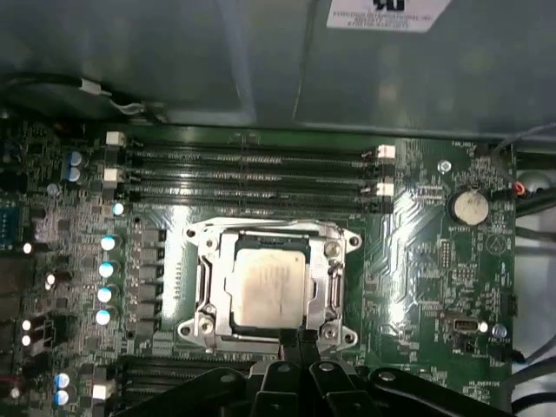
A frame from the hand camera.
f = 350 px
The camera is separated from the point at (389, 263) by 20cm.
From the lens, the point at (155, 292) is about 19cm away.
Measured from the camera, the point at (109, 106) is 18cm away.
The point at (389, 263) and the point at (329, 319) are 5cm apart.
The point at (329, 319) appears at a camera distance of 19cm.
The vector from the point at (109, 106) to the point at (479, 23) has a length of 17cm.
